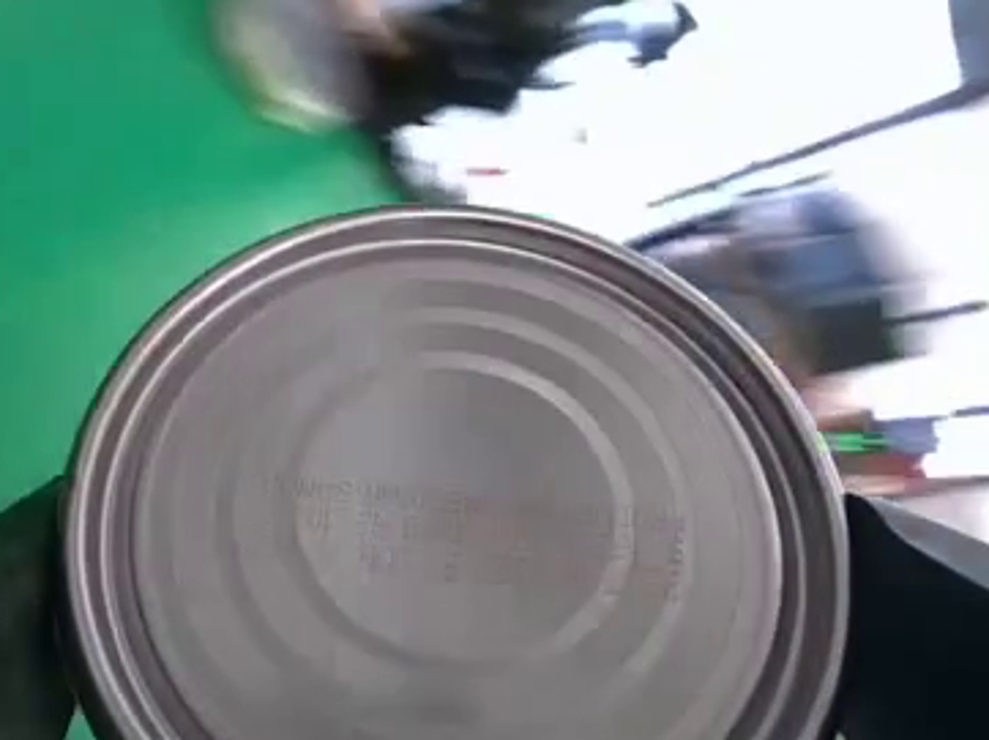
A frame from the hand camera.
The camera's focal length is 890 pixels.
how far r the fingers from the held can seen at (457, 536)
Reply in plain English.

I estimate 0.016 m.

